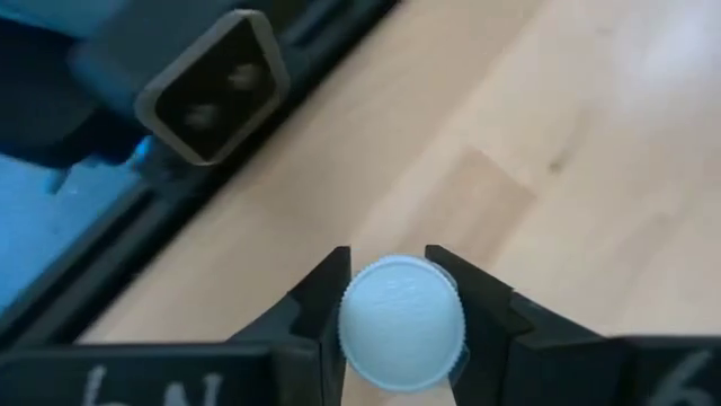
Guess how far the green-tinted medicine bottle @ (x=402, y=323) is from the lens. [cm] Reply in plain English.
In camera coordinates, the green-tinted medicine bottle @ (x=402, y=323) has a depth of 7.6 centimetres.
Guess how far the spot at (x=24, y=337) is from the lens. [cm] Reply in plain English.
In camera coordinates, the spot at (x=24, y=337) has a depth of 13.4 centimetres.
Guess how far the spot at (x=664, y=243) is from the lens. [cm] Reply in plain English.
In camera coordinates, the spot at (x=664, y=243) has a depth of 14.2 centimetres.
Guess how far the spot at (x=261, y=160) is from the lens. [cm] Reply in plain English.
In camera coordinates, the spot at (x=261, y=160) has a depth of 15.3 centimetres.
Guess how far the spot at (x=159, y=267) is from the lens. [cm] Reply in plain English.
In camera coordinates, the spot at (x=159, y=267) has a depth of 14.4 centimetres.
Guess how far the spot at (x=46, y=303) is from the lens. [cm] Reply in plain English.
In camera coordinates, the spot at (x=46, y=303) has a depth of 13.6 centimetres.
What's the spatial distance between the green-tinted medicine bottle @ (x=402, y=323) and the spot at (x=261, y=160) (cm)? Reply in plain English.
The direct distance between the green-tinted medicine bottle @ (x=402, y=323) and the spot at (x=261, y=160) works out to 10.1 centimetres.
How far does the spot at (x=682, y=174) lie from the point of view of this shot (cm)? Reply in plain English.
Seen from the camera, the spot at (x=682, y=174) lies at a depth of 14.8 centimetres.
